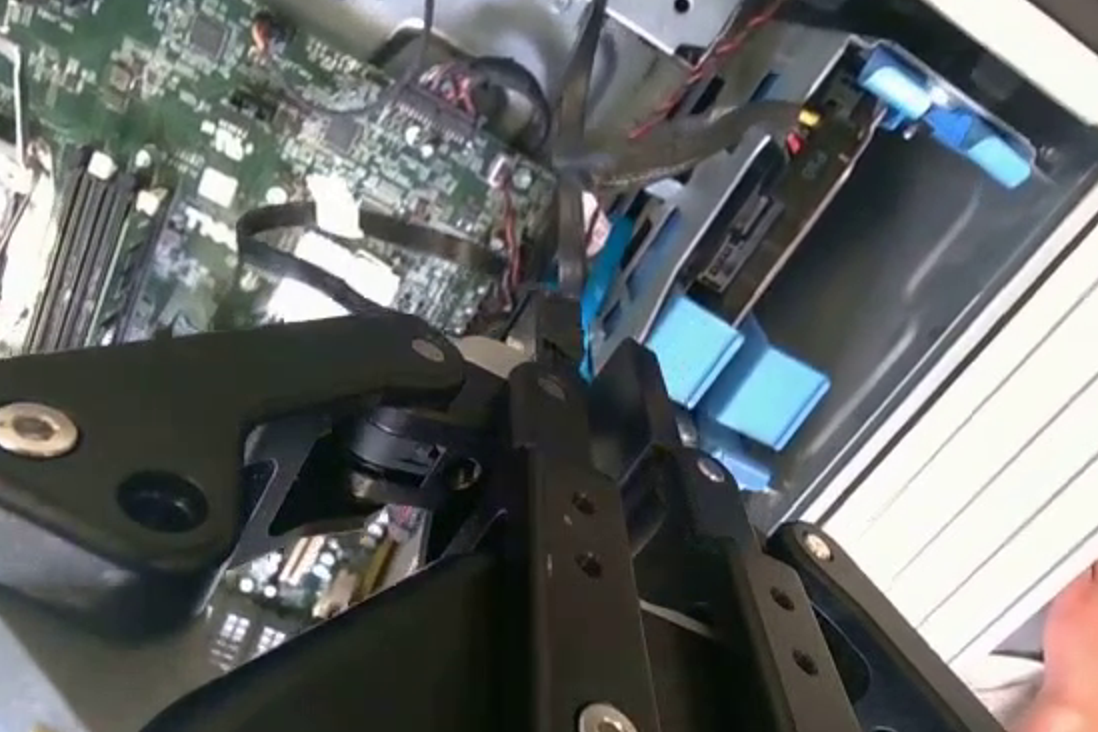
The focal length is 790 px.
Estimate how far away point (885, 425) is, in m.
0.21
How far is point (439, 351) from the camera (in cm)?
11.1
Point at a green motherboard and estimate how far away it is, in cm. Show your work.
Pixel: (69, 45)
Opposite edges: (96, 295), (265, 5)
Apparent size = sqrt((265 - 96)^2 + (295 - 5)^2) = 336 px
Actual size: about 13.4 cm
Distance = focal length * actual size / apparent size = 790 * 13.4 / 336 = 31.5 cm
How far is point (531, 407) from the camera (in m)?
0.11
